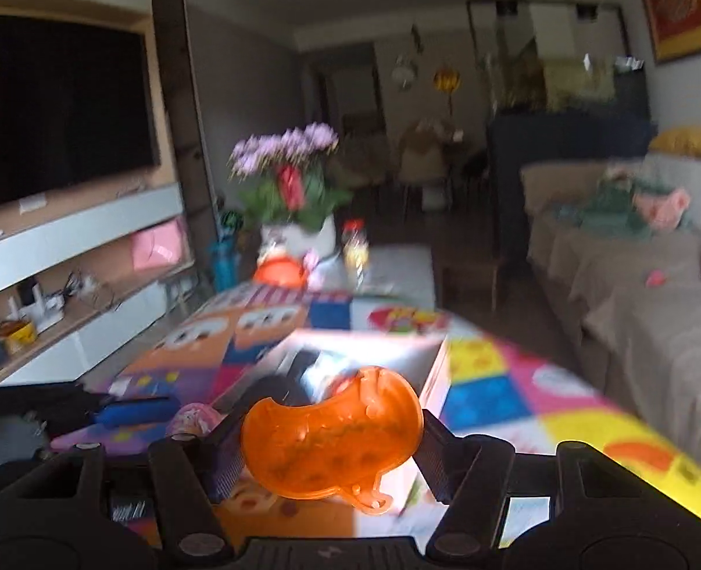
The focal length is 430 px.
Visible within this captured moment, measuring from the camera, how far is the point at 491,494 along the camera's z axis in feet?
0.227

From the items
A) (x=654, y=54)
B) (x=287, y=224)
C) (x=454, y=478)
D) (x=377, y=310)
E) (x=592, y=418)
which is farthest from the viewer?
(x=654, y=54)

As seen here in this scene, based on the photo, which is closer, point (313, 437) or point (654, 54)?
point (313, 437)

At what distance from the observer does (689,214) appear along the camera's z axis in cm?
130.7

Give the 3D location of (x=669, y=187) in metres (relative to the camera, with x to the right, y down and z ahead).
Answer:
(1.389, -0.447, 1.473)

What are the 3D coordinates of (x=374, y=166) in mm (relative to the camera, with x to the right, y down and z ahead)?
(265, -1307, 4666)

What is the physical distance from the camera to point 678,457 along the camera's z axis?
31.9 cm

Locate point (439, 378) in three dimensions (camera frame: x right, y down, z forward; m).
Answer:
(0.095, 0.098, 0.446)

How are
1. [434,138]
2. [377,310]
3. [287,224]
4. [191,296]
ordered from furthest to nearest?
[434,138] → [191,296] → [287,224] → [377,310]

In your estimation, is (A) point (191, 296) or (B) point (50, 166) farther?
(A) point (191, 296)

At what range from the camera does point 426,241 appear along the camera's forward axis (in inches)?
129.00

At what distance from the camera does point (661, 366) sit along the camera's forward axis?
65.4 centimetres

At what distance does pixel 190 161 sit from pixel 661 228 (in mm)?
2838

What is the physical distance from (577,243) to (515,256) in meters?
0.895

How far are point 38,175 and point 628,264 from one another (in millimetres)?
2409

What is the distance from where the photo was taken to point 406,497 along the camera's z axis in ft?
1.086

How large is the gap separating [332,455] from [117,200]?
2.444m

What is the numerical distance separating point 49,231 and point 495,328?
2068mm

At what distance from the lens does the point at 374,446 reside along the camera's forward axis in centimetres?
11.3

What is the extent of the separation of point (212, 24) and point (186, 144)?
148.9 cm

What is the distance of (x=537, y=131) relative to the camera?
2.014 m

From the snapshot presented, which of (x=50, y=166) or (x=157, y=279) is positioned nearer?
(x=50, y=166)

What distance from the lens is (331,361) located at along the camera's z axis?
502mm
